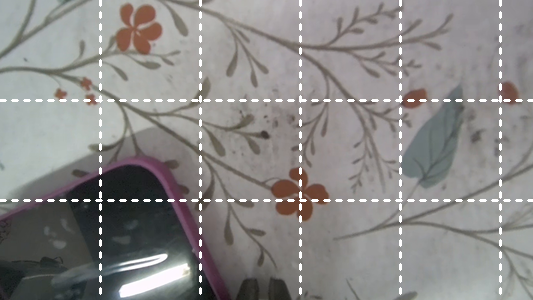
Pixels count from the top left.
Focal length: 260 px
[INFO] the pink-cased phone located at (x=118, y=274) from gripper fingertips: 5.0 cm
